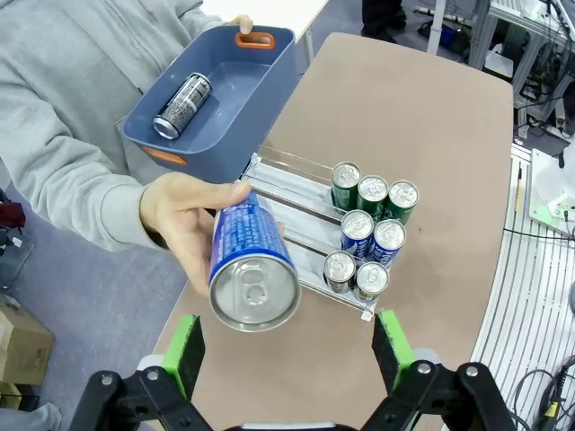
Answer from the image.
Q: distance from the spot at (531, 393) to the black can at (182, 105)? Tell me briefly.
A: About 1002 mm apart.
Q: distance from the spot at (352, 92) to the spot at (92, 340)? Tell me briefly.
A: About 1791 mm apart.
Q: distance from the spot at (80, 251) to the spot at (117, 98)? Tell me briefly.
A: About 1686 mm apart.
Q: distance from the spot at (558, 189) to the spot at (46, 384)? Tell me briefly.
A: About 2623 mm apart.
